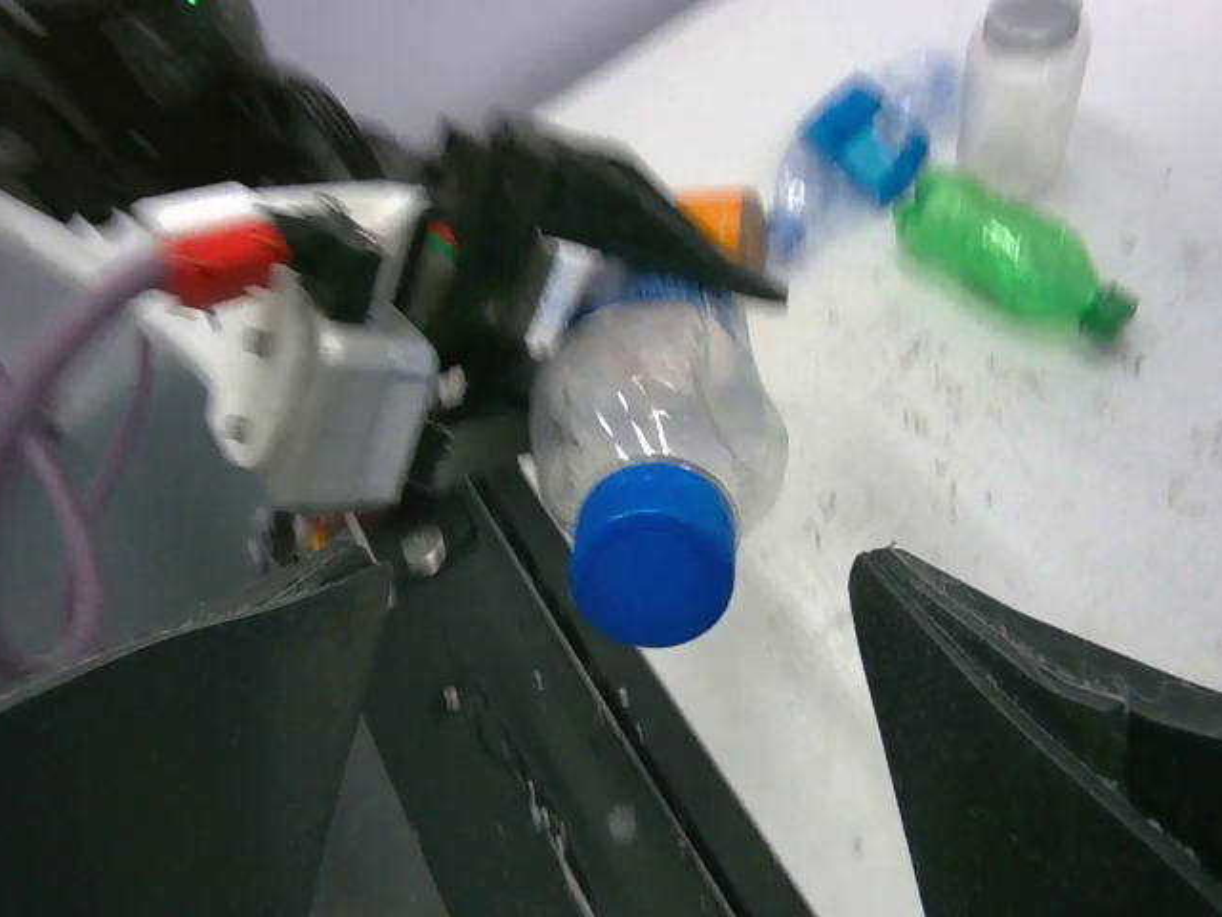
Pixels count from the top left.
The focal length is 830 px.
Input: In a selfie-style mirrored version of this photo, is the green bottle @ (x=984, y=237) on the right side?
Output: no
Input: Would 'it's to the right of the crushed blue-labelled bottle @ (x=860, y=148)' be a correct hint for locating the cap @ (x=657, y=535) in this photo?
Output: no
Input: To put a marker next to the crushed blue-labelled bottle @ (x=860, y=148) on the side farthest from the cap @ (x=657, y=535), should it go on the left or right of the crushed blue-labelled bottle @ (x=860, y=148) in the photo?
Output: right
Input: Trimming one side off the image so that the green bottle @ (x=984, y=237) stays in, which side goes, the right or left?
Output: left
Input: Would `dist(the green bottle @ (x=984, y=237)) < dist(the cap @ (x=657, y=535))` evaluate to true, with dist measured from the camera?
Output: no
